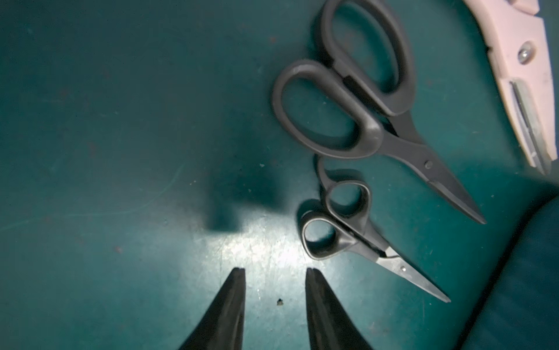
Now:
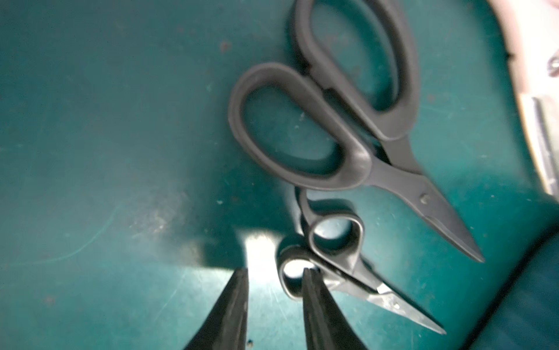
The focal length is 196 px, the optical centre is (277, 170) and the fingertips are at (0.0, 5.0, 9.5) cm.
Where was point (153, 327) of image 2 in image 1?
[198, 282]
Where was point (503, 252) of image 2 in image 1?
[499, 222]
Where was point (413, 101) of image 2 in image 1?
[412, 83]
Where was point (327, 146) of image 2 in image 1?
[346, 124]
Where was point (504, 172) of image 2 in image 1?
[493, 147]
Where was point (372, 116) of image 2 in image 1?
[380, 96]
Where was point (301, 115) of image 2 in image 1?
[325, 100]
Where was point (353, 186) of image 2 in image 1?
[368, 155]
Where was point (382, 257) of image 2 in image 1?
[392, 222]
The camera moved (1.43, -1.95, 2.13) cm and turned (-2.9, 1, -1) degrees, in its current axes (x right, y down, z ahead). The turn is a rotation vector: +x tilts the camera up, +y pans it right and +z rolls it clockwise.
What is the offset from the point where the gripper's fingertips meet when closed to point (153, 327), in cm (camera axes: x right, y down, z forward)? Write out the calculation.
Same point in image 1: (198, 282)
Lens distortion: small
Corrected for the turn = (198, 282) rotated by (2.9, -1, 1) degrees = (194, 269)
Shift in y = 269 - 327 = -58 px
Pixels from centre = 269 - 170 = 99 px
Depth = (focal length * move down - pixels from centre * move ahead) / shift = (196 * (-1.95) - 99 * 2.13) / (-58) = (-382.2 - 210.87) / (-58) = -593.07 / (-58) = 10.2 cm
Right of the camera ~ -6.5 cm
Down from the camera ~ 7.7 cm
From the fingertips = (right, down, depth) - fingertips = (-6.5, 7.7, 10.2) - (0.0, 5.0, 9.5) = (-6.5, 2.7, 0.7) cm
Is that point where the fingertips would close? no
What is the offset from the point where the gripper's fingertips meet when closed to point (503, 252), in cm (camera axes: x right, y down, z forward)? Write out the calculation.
Same point in image 1: (499, 222)
Lens distortion: small
Corrected for the turn = (499, 222) rotated by (2.9, -1, 1) degrees = (488, 214)
Shift in y = 214 - 252 = -38 px
Pixels from centre = 214 - 170 = 44 px
Depth = (focal length * move down - pixels from centre * move ahead) / shift = (196 * (-1.95) - 44 * 2.13) / (-38) = (-382.2 - 93.72) / (-38) = -475.92 / (-38) = 12.5 cm
Right of the camera ~ 14.5 cm
Down from the camera ~ 4.9 cm
From the fingertips = (right, down, depth) - fingertips = (14.5, 4.9, 12.5) - (0.0, 5.0, 9.5) = (14.5, -0.1, 3.0) cm
Is that point where the fingertips would close? no
